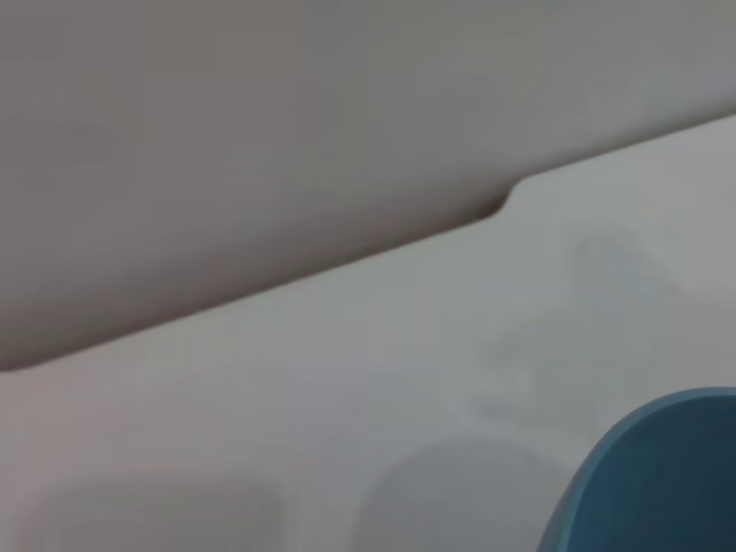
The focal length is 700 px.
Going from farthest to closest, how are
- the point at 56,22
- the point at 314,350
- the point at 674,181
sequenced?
the point at 674,181 > the point at 314,350 > the point at 56,22

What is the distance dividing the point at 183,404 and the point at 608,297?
271 mm

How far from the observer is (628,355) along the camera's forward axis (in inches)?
16.42

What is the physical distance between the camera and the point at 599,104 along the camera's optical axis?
50.4 cm

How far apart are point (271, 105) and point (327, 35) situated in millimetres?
43

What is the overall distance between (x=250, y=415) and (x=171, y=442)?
3.9 cm

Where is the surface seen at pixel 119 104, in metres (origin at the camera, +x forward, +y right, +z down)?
(0.304, -0.104, -0.076)

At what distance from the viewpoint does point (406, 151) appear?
16.91 inches

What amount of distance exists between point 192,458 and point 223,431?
19 mm

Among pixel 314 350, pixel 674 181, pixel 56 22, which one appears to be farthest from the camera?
pixel 674 181

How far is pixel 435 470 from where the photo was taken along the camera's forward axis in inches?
13.50

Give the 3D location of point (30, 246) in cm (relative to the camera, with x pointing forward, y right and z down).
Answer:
(33.9, -15.8, -1.6)

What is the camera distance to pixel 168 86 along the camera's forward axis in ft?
1.016

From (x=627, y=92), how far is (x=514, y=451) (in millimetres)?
295

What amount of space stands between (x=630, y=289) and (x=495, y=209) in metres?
0.122

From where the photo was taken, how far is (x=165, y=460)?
0.322 meters

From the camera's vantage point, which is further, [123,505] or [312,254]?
[312,254]

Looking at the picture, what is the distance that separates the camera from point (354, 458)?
34.0 cm

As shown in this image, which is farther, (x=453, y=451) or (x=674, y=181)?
(x=674, y=181)

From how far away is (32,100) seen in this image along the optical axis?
0.284 metres

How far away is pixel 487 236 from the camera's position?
470mm

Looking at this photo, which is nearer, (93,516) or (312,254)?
(93,516)

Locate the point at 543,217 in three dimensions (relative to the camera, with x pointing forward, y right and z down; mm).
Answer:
(493, 128, -43)
